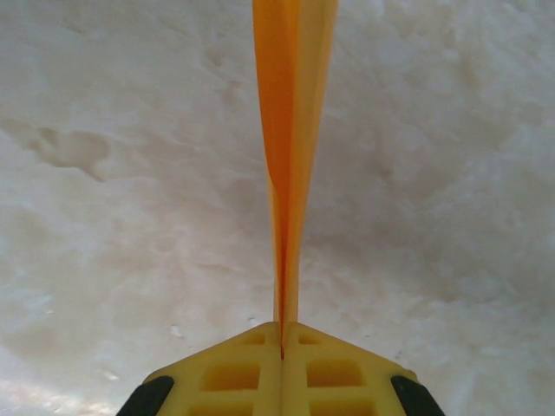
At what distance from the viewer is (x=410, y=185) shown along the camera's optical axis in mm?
278

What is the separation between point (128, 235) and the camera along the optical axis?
213 millimetres

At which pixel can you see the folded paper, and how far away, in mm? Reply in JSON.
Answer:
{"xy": [290, 130], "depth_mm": 254}

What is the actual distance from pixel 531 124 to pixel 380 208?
0.191 metres

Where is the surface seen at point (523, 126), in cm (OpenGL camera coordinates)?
(23.4, 8.1, -32.1)

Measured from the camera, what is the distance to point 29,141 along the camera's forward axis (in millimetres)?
200

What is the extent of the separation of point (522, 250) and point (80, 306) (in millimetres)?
361

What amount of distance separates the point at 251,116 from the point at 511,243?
25.8cm

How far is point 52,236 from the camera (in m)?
0.200

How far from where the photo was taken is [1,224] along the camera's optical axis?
0.634 feet

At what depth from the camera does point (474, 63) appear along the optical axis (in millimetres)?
308

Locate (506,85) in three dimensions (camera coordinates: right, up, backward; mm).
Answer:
(215, 119, -318)

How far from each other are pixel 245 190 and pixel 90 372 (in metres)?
0.147

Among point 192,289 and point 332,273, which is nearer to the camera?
point 192,289

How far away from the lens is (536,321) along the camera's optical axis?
0.310 metres

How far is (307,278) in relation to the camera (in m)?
0.246

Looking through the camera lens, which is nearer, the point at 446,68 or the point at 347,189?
the point at 347,189

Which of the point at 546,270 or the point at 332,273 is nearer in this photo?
the point at 332,273
